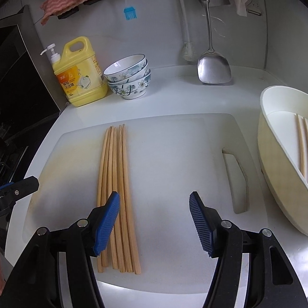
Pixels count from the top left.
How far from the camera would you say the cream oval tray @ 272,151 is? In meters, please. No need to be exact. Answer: 0.12
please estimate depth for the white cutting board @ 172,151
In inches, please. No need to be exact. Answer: 8
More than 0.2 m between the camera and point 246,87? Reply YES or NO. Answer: YES
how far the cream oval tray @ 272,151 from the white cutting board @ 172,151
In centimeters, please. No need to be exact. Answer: 14
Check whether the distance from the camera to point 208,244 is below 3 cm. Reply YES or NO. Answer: NO
